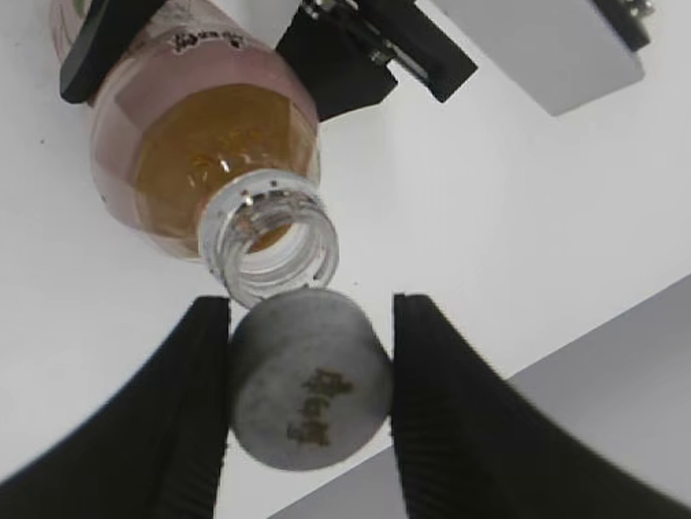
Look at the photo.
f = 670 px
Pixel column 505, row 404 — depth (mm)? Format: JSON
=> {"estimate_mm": 86}
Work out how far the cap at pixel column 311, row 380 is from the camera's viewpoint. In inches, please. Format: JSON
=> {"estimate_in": 4.3}
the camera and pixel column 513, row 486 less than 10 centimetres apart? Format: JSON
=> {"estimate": true}
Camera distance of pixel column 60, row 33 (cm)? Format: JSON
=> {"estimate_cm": 26.1}
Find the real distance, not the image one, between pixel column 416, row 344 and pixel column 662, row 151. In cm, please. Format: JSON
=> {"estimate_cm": 47.0}
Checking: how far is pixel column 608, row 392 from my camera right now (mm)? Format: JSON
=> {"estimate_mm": 561}
